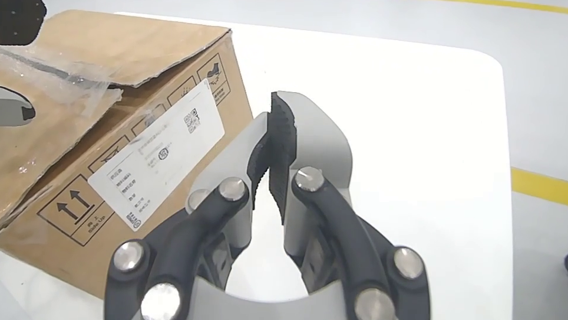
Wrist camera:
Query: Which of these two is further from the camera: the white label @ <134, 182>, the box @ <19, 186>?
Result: the white label
